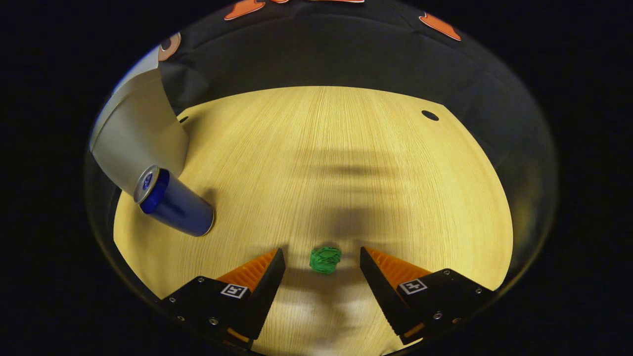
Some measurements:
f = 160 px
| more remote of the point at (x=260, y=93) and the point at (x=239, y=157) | The point at (x=260, y=93) |
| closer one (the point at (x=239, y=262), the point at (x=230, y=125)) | The point at (x=239, y=262) |
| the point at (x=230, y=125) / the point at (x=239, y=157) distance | 0.13 meters |
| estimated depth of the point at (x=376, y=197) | 0.18 meters |
